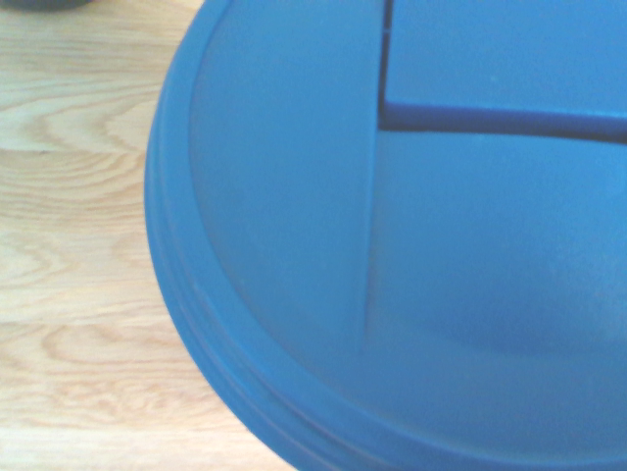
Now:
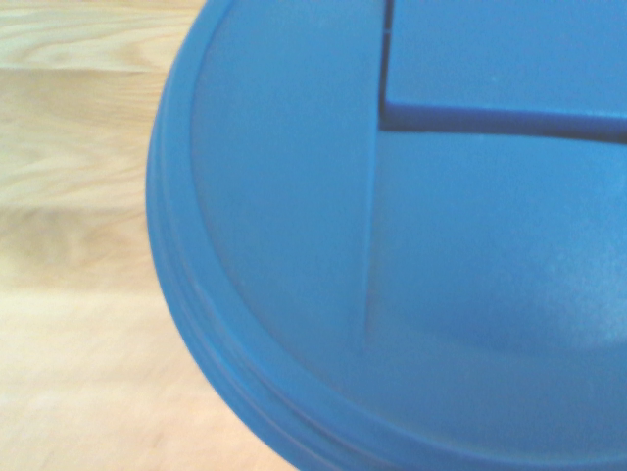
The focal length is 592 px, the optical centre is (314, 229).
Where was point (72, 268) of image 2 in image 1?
out of view
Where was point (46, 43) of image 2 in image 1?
out of view
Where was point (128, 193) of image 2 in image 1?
[31, 299]
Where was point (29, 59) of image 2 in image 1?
out of view
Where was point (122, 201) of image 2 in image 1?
[24, 309]
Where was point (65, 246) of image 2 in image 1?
out of view
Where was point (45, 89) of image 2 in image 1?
out of view
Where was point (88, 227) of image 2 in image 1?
out of view
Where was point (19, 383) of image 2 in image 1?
out of view
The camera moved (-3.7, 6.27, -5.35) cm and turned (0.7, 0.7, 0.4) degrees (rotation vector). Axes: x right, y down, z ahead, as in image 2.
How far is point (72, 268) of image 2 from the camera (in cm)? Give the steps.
Same point in image 1: out of view, so can't triangulate
Depth by eye ≈ 34.1 cm
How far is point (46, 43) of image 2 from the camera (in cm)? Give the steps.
Same point in image 1: out of view, so can't triangulate
Depth by eye ≈ 40.1 cm
